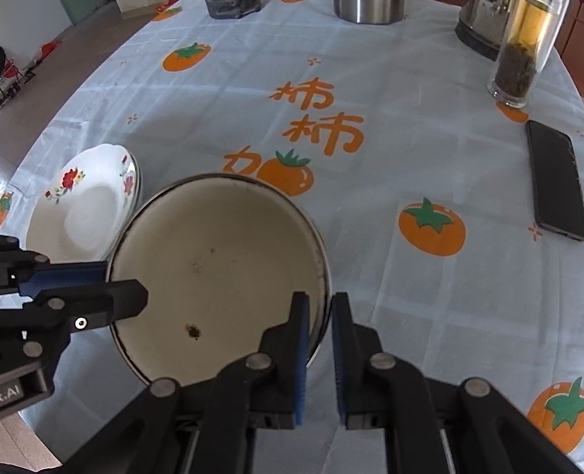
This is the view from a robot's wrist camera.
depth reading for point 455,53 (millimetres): 372
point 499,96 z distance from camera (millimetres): 314
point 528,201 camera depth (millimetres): 250
